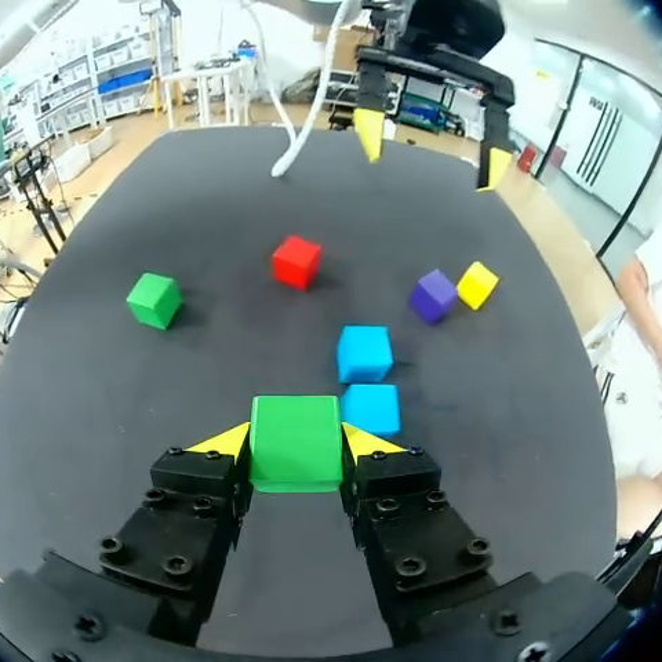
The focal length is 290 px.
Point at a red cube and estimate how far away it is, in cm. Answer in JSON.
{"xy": [295, 258], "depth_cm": 23.2}
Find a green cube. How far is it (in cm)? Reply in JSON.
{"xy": [295, 440], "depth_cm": 8.5}
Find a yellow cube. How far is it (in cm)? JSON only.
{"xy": [477, 283], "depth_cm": 24.2}
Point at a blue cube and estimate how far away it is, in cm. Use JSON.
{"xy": [363, 345], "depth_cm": 19.0}
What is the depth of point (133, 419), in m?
0.172
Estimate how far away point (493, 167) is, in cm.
16.4
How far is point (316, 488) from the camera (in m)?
0.084
